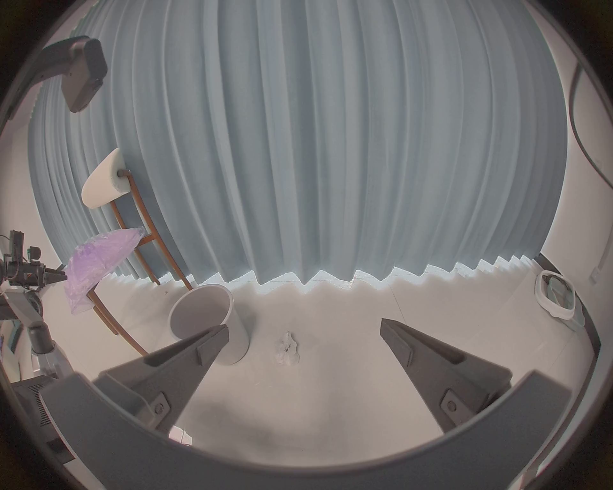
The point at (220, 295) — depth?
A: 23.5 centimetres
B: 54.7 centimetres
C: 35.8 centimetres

B

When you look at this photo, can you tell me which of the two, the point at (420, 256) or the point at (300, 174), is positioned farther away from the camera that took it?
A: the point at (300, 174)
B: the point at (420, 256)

B

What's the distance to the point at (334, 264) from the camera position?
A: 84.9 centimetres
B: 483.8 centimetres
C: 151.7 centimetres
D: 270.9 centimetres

A

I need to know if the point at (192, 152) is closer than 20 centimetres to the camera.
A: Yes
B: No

B

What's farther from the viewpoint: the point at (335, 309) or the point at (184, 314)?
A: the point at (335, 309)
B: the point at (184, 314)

A

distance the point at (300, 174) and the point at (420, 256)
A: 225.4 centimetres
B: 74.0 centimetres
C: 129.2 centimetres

B

